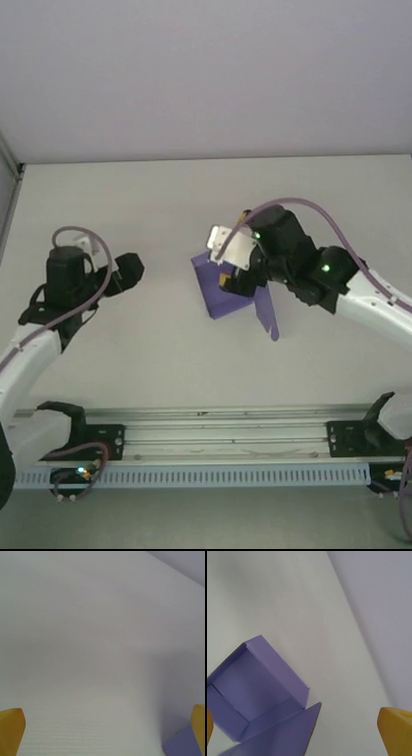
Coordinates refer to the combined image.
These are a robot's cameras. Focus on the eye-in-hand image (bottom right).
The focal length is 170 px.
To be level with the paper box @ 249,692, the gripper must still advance 18 centimeters.
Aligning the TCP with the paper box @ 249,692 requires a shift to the left.
